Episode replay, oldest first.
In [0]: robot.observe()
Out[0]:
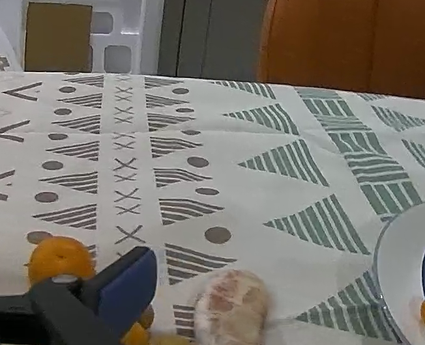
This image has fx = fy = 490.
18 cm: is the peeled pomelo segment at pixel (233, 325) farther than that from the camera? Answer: yes
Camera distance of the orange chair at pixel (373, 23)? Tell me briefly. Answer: It's 79.7 cm away.
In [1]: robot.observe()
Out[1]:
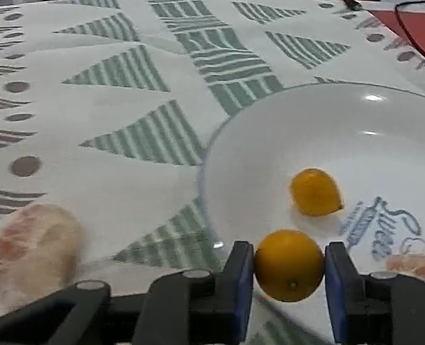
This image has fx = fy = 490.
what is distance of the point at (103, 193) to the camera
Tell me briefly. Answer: Looks like 25.7 cm.
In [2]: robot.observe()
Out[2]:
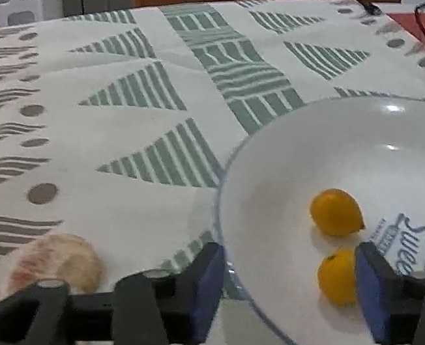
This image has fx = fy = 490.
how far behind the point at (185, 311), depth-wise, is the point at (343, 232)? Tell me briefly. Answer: Just about 14.0 cm.
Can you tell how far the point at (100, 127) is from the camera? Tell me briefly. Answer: The point at (100, 127) sits about 31.7 cm away.
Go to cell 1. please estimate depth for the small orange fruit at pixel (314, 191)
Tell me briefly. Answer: Roughly 24.2 cm from the viewpoint.
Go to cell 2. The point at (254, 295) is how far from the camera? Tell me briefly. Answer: 18.0 cm.
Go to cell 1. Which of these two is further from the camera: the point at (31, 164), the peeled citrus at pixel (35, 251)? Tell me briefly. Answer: the point at (31, 164)
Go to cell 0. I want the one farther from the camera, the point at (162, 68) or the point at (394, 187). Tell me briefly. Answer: I'd go with the point at (162, 68).
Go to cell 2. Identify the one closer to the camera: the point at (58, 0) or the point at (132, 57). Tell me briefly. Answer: Pretty sure it's the point at (132, 57).
